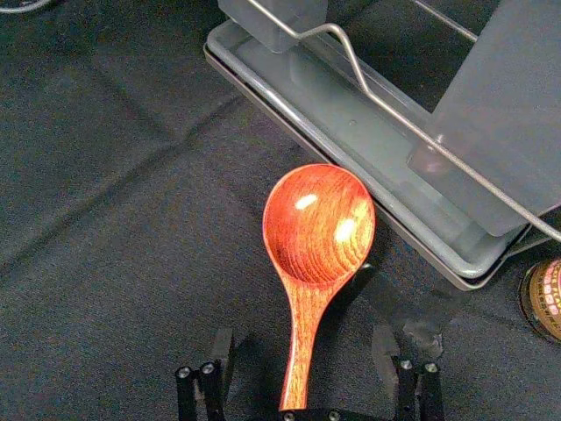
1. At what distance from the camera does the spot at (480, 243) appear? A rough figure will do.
About 7in.
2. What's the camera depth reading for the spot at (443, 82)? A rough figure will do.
About 10in.
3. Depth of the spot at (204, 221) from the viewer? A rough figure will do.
About 8in.
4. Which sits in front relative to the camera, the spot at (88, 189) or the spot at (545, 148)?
The spot at (545, 148).
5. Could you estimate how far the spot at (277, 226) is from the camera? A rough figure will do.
About 8in.
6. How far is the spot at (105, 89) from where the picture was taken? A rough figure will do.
About 10in.
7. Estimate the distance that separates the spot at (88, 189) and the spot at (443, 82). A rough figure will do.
About 10in.
